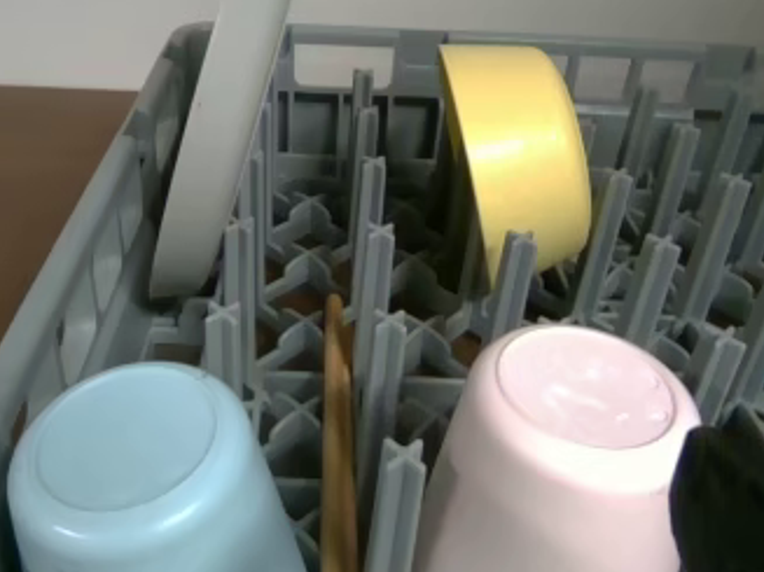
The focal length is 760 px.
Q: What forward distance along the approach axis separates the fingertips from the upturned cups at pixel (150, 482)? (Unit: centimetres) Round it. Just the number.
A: 5
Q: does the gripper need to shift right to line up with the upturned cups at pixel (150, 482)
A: No.
